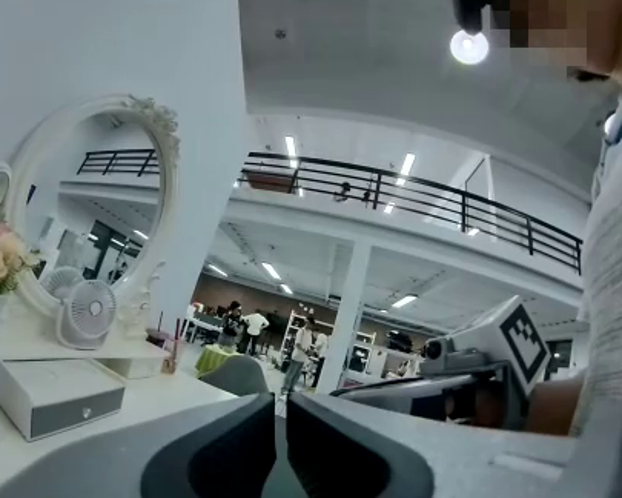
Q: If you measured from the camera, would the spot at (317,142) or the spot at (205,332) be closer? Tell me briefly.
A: The spot at (317,142), I think.
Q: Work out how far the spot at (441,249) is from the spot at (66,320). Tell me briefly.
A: Approximately 347 centimetres.
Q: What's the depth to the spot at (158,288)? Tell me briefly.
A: I'd estimate 77 centimetres.
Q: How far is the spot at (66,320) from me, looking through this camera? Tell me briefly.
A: 35 centimetres from the camera.
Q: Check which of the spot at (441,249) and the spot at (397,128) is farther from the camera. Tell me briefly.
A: It would be the spot at (397,128).
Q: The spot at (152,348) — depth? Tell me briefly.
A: About 68 centimetres from the camera.
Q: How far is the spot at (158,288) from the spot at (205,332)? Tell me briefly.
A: Roughly 560 centimetres in a straight line.
